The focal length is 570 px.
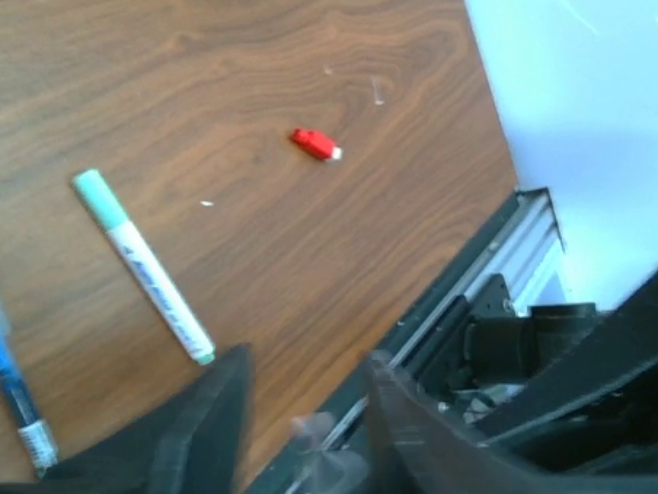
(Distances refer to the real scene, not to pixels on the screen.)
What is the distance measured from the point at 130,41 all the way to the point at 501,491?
31.8cm

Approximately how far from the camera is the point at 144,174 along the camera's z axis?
314mm

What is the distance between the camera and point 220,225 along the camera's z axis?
35.0cm

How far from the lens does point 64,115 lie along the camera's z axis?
285mm

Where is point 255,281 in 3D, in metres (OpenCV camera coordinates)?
(-0.047, 0.023, 0.365)

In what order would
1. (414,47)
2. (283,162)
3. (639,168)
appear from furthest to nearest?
(639,168) > (414,47) > (283,162)

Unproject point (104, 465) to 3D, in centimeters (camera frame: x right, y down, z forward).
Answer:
(-3.0, 2.9, 7.4)

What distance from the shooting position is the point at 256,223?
0.371 m

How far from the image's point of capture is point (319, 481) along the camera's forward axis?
122 millimetres

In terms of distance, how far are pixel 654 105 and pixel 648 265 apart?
20.1 centimetres

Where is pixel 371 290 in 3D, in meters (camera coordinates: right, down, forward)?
(0.034, 0.035, 0.455)

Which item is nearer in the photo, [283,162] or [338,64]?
[283,162]

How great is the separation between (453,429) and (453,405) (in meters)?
0.441

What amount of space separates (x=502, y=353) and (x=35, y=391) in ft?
1.245

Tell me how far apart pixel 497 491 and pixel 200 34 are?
1.133 feet

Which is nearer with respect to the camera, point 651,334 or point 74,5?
point 651,334

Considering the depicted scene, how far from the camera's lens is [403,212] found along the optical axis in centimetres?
49.9

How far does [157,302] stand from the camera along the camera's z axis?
0.307 meters

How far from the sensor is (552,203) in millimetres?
746

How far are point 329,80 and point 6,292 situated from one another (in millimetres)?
280

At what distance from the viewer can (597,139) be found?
0.673 m

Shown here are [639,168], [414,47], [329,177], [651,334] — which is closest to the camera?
[651,334]
